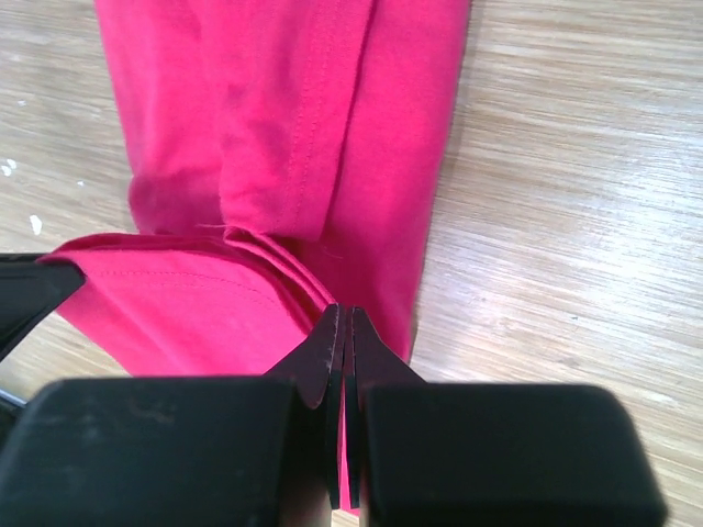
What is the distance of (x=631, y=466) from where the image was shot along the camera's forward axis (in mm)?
31

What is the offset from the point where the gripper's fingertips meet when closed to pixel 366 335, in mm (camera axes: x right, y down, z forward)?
(6, 1, -38)

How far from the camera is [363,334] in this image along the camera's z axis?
11.3 cm

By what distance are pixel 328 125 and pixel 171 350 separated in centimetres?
15.1

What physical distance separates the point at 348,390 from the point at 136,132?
21.6 cm

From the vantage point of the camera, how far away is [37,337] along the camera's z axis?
38.3 cm

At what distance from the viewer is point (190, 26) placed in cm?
19.7

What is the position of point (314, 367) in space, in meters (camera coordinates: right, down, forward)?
(-0.008, 0.022, 0.090)

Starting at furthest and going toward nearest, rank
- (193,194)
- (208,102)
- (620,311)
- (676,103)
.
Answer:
(193,194) → (208,102) → (620,311) → (676,103)

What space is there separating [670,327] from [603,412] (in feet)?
0.617

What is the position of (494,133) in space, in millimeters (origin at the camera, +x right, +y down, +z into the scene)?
(58, -53, 177)

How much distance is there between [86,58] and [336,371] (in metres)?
0.251

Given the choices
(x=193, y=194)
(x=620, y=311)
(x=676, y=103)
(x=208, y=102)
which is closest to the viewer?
(x=676, y=103)

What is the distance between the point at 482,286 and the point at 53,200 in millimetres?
293

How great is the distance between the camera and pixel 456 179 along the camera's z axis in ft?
0.623

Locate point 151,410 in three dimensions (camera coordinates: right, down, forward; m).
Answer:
(-0.016, 0.011, 0.033)

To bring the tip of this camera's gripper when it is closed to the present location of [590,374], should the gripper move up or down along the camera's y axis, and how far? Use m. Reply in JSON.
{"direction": "down", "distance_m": 0.035}

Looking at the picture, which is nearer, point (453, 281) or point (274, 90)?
point (274, 90)

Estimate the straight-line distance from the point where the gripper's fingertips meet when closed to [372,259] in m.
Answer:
0.054

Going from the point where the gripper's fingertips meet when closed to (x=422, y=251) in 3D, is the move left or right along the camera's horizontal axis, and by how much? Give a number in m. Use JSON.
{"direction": "right", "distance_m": 0.036}

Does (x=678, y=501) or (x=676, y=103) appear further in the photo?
(x=678, y=501)

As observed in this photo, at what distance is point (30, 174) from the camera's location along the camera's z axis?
296 mm

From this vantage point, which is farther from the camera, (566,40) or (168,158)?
(168,158)

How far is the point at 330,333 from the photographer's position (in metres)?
0.113

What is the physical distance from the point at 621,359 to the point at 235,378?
0.210 meters

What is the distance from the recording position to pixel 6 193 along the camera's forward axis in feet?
1.033

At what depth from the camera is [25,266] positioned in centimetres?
18.9
